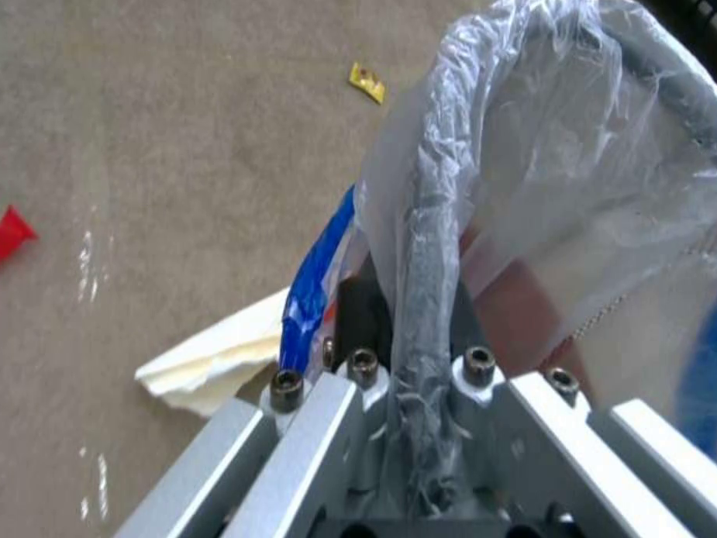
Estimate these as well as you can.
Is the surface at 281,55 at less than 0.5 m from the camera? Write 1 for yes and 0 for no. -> 0
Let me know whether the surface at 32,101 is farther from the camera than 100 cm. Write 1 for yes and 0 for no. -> 0
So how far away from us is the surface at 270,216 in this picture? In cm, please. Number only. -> 59.6
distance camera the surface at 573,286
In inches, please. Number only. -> 7.6
